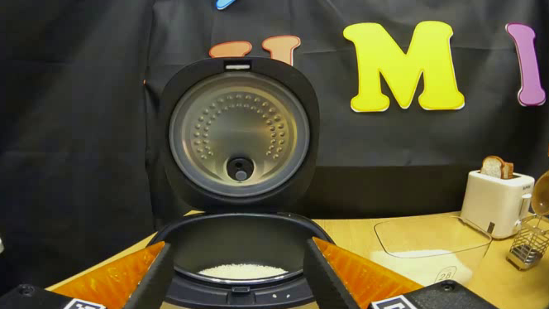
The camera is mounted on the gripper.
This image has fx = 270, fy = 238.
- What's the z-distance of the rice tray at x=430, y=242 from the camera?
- 0.50 m
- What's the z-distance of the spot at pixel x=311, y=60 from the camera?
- 0.73 m
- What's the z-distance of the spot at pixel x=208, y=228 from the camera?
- 0.35 m
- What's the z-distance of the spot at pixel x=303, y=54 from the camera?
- 0.74 m
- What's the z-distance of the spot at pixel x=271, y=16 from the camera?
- 0.77 m
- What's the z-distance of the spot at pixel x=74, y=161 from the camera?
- 0.71 m
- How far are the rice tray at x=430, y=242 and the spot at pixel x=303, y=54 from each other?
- 0.68 m
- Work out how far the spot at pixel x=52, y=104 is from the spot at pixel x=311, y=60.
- 0.87 m
